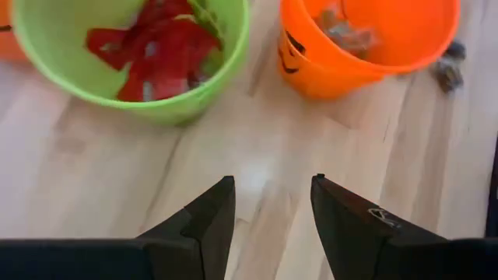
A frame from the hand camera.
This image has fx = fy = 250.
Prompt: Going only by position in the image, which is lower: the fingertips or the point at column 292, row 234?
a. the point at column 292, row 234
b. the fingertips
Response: a.

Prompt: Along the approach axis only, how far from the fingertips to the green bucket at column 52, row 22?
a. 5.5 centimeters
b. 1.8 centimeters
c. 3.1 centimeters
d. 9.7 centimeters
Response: d.

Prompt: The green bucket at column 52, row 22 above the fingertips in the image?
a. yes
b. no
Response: a.

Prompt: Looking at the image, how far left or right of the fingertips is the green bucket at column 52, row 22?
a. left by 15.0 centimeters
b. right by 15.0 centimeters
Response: a.

